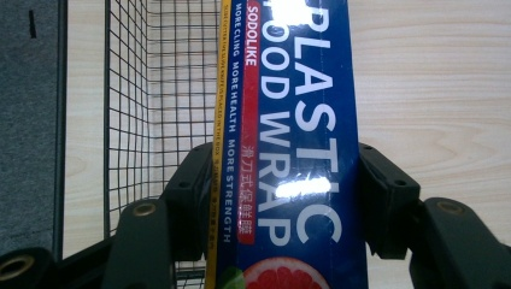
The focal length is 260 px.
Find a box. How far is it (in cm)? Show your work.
Location: (295, 145)
Endpoints: (215, 144), (357, 144)
Apparent span = 357 - 215 = 142 px
Physical span ≈ 4.8 cm
Distance from the camera = focal length * physical span / apparent span = 260 * 4.8 / 142 = 8.8 cm
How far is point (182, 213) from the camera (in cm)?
7.1
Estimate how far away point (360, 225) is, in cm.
8.3
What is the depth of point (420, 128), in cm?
25.4
